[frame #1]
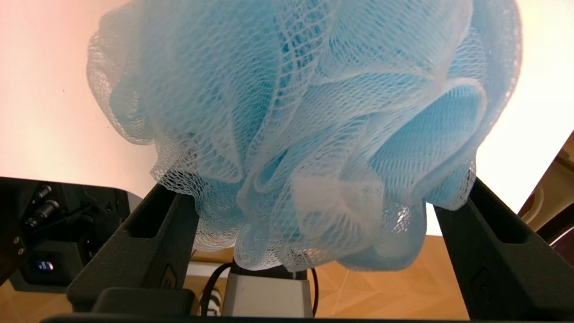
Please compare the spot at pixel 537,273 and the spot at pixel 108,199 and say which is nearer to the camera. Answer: spot at pixel 537,273
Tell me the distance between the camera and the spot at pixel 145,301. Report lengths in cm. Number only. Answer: 5.6
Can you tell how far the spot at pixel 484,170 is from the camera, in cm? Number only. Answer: 30.8
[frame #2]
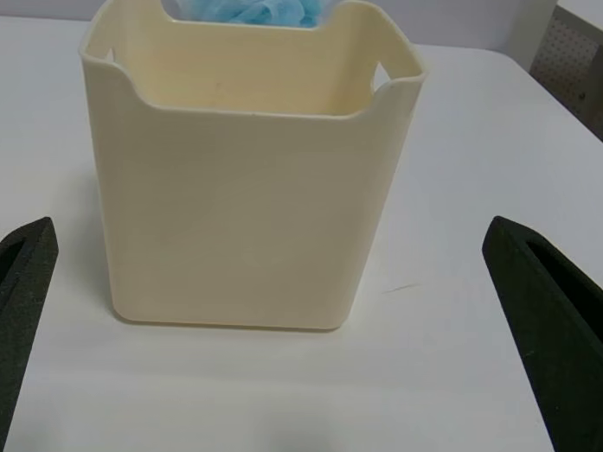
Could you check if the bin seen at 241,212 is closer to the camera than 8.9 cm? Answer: no
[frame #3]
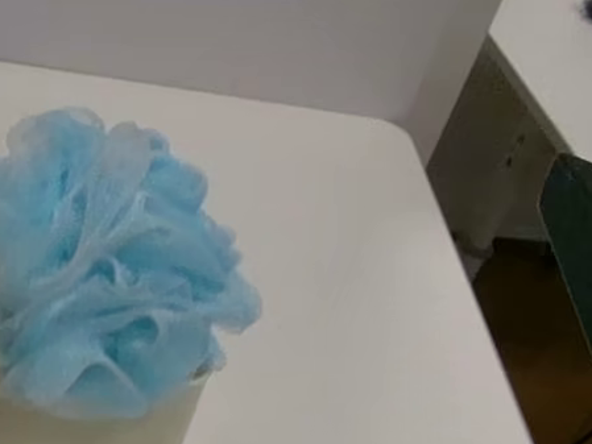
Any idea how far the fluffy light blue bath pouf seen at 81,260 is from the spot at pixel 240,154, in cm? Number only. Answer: 41.9
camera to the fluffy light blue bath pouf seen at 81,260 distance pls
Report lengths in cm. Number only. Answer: 30.9
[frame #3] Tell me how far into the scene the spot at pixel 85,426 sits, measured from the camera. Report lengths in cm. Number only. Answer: 36.2
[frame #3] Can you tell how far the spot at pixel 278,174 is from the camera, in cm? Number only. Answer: 71.5
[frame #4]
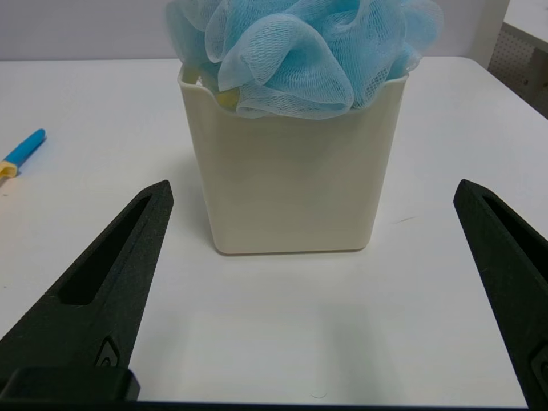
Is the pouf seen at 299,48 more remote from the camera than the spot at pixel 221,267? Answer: no
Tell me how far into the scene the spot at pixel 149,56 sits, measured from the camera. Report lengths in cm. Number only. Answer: 62.1
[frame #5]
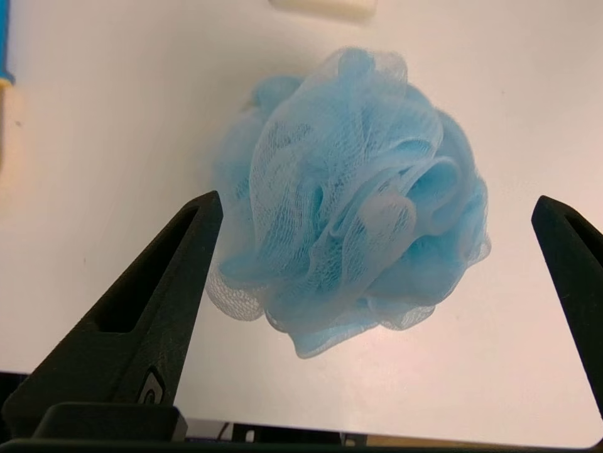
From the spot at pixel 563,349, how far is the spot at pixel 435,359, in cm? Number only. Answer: 12.4
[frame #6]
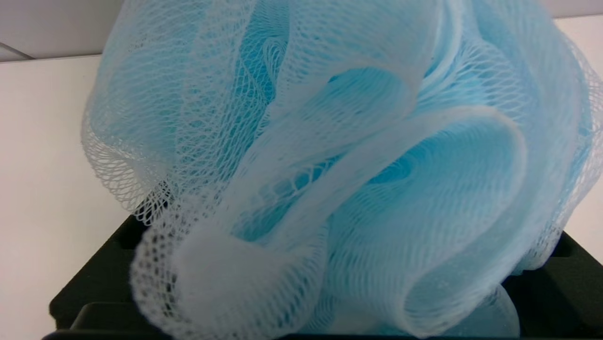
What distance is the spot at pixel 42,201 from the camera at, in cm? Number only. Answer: 14.6
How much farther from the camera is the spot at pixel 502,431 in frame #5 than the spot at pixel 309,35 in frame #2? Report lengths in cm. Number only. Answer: 8.4
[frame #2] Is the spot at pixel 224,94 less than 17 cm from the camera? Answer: no
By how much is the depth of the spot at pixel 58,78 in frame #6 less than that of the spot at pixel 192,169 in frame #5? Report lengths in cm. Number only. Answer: 20.3
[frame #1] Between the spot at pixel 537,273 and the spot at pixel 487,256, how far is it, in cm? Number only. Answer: 1.2
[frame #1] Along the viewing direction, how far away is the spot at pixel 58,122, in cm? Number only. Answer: 25.8
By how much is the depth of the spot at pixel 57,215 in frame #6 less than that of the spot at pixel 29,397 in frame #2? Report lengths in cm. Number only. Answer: 6.0
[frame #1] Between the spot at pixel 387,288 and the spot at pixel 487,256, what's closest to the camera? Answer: spot at pixel 487,256
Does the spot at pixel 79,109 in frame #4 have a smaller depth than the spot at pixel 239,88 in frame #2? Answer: no
